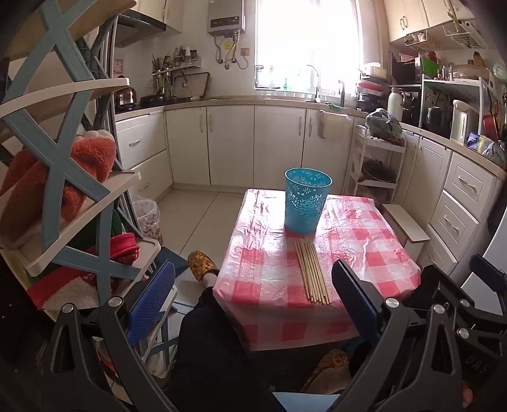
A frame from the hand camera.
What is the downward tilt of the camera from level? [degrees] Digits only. 31
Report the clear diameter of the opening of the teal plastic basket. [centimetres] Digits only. 12
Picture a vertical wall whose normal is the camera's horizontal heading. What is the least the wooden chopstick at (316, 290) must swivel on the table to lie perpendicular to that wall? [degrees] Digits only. 1
